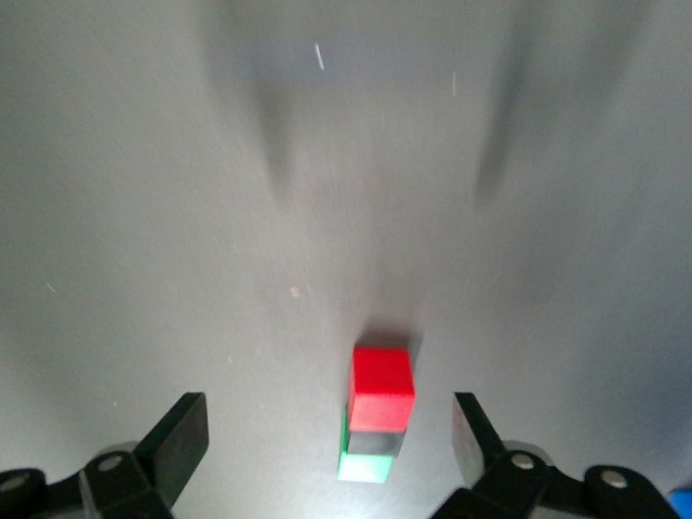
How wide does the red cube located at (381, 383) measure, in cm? Looks like 3.6 centimeters.
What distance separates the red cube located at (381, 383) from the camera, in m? Looks like 0.241 meters.
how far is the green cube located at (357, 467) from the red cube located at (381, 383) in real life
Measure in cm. Roughly 8.5 centimeters.
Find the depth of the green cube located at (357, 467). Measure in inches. Roughly 11.2 inches from the viewpoint.
